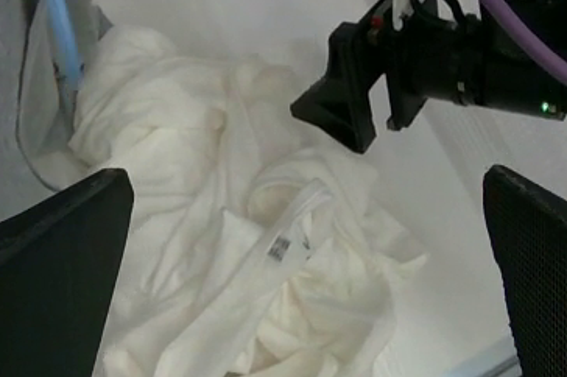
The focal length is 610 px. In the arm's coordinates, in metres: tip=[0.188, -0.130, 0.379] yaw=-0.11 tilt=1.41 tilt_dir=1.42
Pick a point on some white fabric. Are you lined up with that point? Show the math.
White fabric: pixel (250, 327)
Spot straight below the gripper: (176, 362)
Error right in the picture ≈ 0.044 m
Error up in the picture ≈ 0.021 m
Picture right, in the arm's axes = (cos(yaw), sin(yaw)) = (cos(-0.11), sin(-0.11)) = (0.994, -0.110)
Picture up, in the arm's axes = (-sin(yaw), cos(yaw)) = (0.110, 0.994)
Move = error right * picture right + error up * picture up = 0.044 * (0.994, -0.110) + 0.021 * (0.110, 0.994) = (0.046, 0.016) m
New position = tip + move = (0.188, -0.130) + (0.046, 0.016) = (0.234, -0.114) m
Length of the move = sqrt(0.046^2 + 0.016^2) = 0.049 m
Lined up (within 0.02 m)? 0.049 >= 0.02, so no
